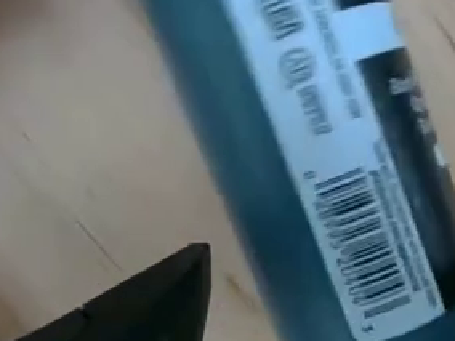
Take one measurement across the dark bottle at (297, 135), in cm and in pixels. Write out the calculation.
True size ≈ 4.1 cm
Endpoints: (210, 169), (418, 88)
Size in the image = √((418 - 210)² + (169 - 88)²) = 223 px
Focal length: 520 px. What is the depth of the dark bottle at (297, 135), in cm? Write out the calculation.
Distance = focal length × true size / size in the image = 520 × 4.1 / 223 = 9.6 cm
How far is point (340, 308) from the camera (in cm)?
9.3
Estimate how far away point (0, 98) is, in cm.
13.6
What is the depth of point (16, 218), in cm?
13.9
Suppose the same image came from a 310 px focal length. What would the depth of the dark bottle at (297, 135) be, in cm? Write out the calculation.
Distance = focal length × true size / size in the image = 310 × 4.1 / 223 = 5.7 cm
